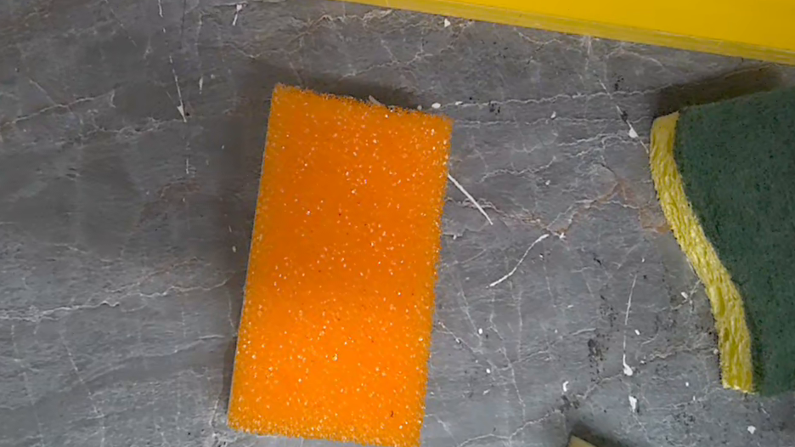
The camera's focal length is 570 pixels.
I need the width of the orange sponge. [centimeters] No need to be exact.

Approximately 7 cm

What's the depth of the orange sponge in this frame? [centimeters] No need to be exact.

Approximately 20 cm

